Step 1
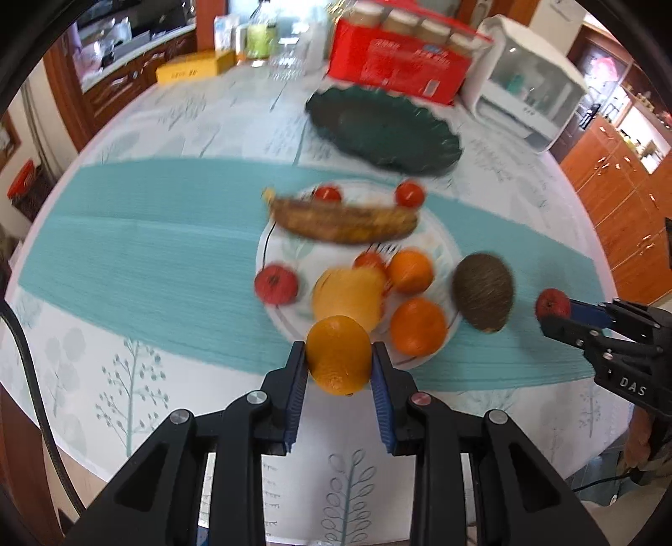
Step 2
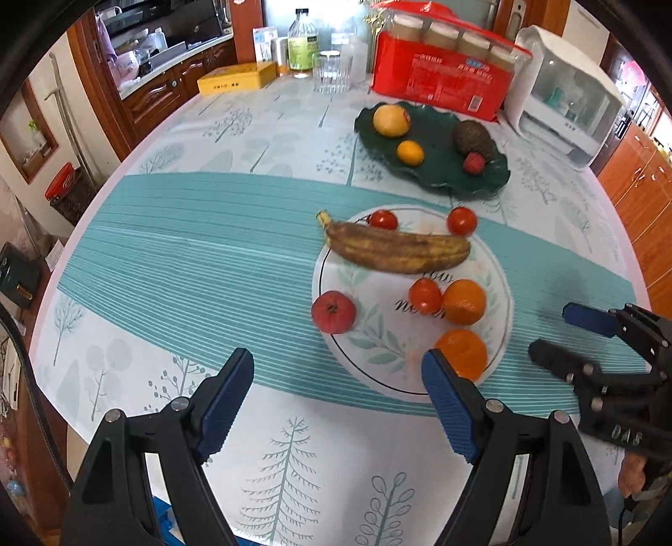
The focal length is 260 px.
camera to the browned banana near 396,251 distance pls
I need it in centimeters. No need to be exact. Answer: 21cm
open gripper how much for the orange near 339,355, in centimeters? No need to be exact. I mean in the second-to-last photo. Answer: 3cm
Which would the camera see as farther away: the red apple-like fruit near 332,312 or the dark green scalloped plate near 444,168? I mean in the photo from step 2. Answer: the dark green scalloped plate
